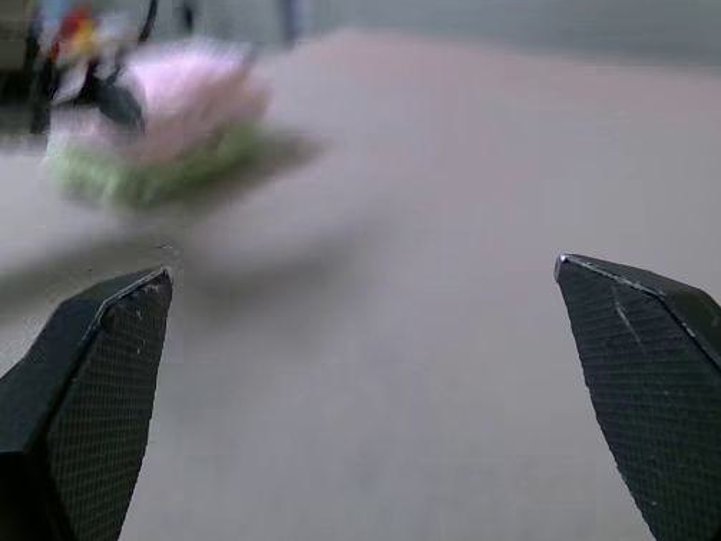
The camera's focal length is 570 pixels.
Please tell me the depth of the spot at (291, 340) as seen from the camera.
31.3 cm
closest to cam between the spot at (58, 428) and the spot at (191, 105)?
the spot at (58, 428)
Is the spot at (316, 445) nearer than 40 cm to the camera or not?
yes
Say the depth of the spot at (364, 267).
37.1 cm
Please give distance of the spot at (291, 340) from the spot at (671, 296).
25.0 cm
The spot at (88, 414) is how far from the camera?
6.5 cm
